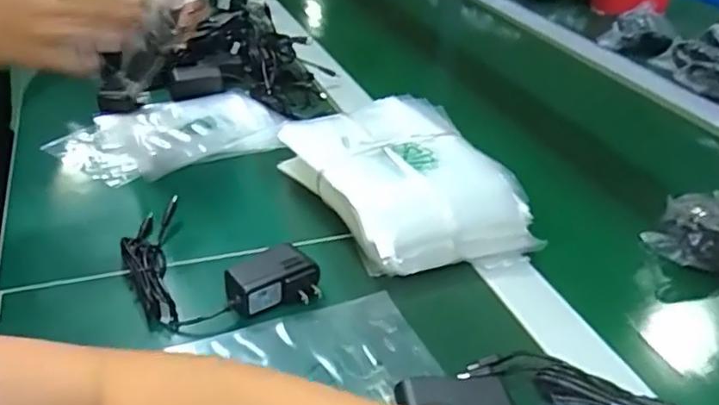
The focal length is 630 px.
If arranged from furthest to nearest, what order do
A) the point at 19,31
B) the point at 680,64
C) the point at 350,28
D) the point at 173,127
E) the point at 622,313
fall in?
the point at 350,28 → the point at 622,313 → the point at 680,64 → the point at 173,127 → the point at 19,31

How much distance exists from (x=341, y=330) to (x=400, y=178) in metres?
0.162

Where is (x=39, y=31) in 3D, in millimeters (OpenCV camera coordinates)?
(-266, -142, 483)

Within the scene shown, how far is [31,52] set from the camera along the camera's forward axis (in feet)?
1.618

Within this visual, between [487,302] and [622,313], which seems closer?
[487,302]

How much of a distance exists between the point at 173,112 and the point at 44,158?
0.172m

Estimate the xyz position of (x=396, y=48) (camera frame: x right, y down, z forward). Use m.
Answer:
(0.075, -0.328, 1.336)

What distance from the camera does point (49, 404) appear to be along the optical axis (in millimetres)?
254

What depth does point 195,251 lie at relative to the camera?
1.840 ft

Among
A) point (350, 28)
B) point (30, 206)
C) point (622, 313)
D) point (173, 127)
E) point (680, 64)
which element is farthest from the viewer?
point (350, 28)

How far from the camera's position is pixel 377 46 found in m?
1.347

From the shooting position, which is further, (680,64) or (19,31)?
(680,64)

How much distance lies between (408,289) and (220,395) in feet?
0.976

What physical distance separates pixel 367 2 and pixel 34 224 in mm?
926

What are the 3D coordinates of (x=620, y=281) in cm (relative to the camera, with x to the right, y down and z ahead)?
(42.8, 12.8, 113.2)

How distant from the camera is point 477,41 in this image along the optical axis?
1.464m

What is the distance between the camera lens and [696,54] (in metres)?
0.985

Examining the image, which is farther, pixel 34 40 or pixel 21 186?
pixel 21 186

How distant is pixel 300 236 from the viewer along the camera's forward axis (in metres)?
0.595

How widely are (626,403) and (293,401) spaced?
0.886ft

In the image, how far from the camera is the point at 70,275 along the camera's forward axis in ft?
1.672

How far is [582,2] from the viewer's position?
1.286 metres

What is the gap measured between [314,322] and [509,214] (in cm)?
20.4
